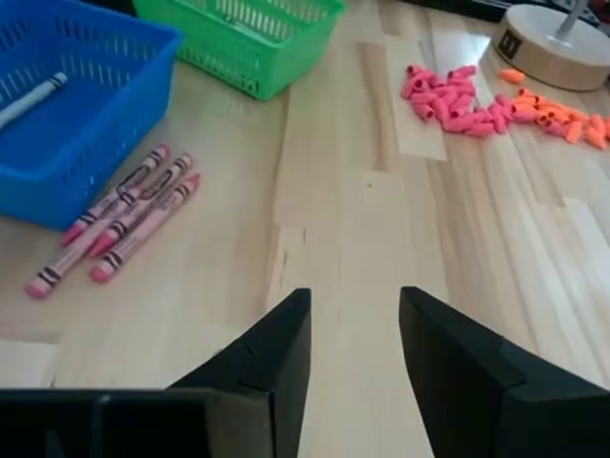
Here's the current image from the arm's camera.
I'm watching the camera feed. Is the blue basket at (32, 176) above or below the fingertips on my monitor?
above

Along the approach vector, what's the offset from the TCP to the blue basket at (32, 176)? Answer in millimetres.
82

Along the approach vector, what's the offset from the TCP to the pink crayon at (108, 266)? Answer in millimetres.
98

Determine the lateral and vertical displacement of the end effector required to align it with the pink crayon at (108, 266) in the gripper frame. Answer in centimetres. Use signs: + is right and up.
-12.2, -3.6

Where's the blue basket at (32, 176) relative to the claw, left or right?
left

